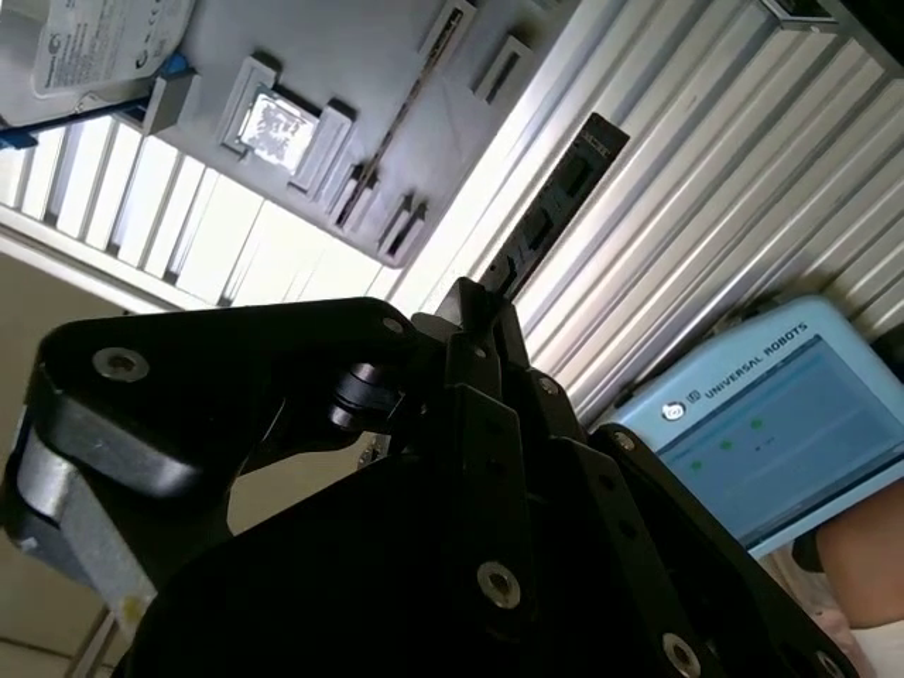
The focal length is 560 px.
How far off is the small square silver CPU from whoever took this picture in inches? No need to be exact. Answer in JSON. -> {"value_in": 13}
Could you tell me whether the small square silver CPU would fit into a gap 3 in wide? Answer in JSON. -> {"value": true}
